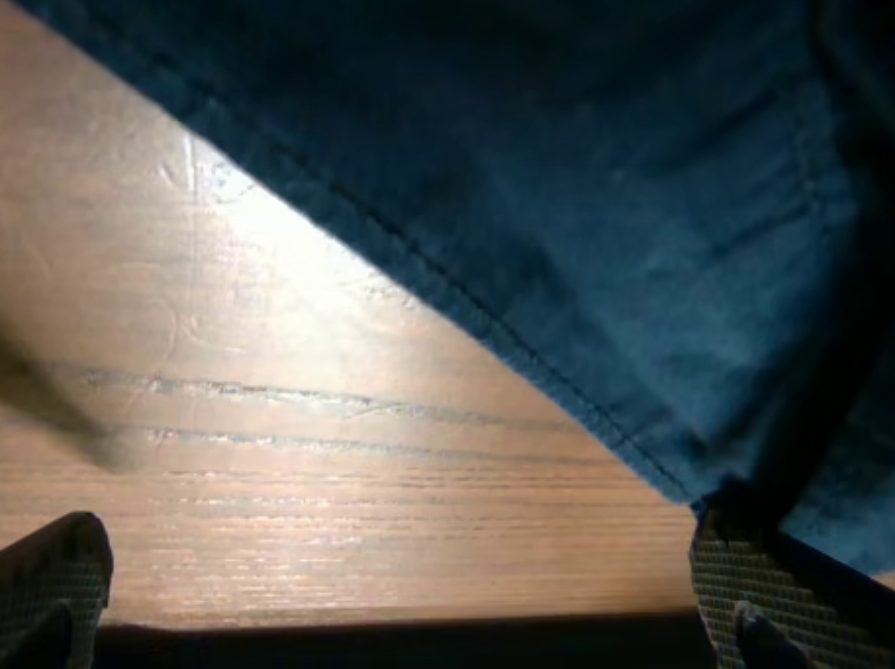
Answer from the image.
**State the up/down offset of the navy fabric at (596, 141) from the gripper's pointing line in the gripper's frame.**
6.0 cm up

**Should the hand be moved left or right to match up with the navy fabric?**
Right

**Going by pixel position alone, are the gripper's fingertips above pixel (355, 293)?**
No

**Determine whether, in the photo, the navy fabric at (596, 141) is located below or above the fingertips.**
Above

